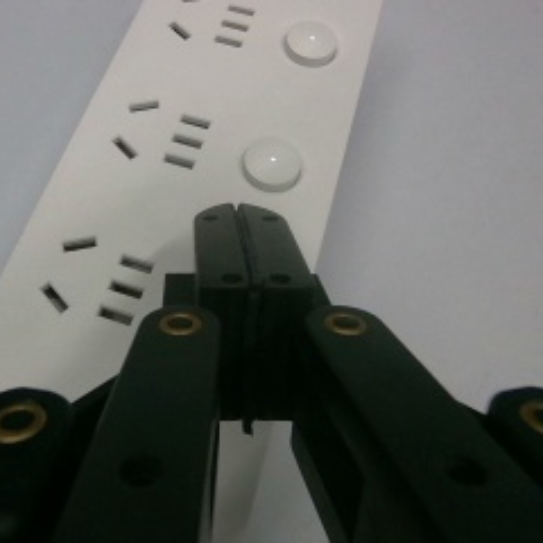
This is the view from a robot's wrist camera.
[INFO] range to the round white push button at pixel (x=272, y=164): 12.4 centimetres
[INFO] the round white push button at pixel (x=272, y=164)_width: 1.5 centimetres
